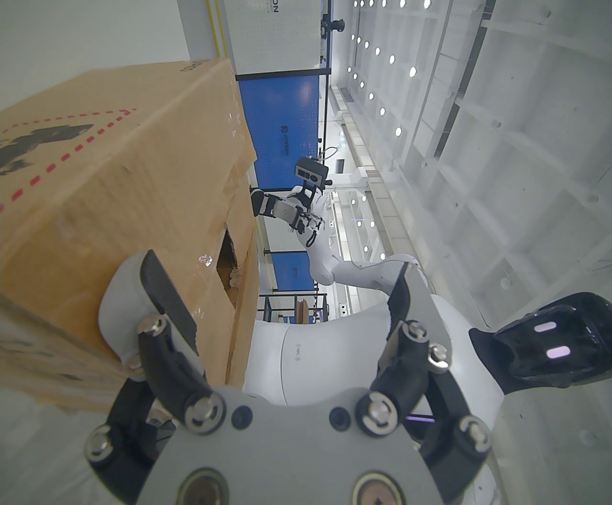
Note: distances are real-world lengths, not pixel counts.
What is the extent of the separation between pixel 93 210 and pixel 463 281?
5.207 metres

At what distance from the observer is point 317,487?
4.6 cm

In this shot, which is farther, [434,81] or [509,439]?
[434,81]

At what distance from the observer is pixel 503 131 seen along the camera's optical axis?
348.7 centimetres

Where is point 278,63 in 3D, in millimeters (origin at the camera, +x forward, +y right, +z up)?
(2329, -148, 2031)

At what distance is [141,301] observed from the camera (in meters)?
0.078

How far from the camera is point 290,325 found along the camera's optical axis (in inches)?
24.98

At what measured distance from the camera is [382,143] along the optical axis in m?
6.211

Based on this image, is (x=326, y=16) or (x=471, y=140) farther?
(x=471, y=140)

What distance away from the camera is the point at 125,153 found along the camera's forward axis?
9.1 cm

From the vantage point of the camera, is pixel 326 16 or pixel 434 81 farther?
pixel 434 81

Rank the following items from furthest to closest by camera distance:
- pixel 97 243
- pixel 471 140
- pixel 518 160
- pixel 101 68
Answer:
1. pixel 471 140
2. pixel 518 160
3. pixel 101 68
4. pixel 97 243

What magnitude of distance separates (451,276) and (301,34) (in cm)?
441.7

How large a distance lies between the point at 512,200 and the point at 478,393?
467.7 cm

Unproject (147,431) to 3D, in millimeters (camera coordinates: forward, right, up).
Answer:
(73, -49, -59)

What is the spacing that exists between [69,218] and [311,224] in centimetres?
52.3

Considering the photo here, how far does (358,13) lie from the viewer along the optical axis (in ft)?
16.676

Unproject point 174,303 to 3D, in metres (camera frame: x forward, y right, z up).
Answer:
(0.092, -0.048, -0.019)

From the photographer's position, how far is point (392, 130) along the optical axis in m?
5.910

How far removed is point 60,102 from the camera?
0.145m

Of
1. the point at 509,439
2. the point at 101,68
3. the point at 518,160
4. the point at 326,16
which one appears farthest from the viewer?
the point at 518,160

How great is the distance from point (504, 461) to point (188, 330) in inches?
200.26

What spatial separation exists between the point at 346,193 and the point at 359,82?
10.299ft
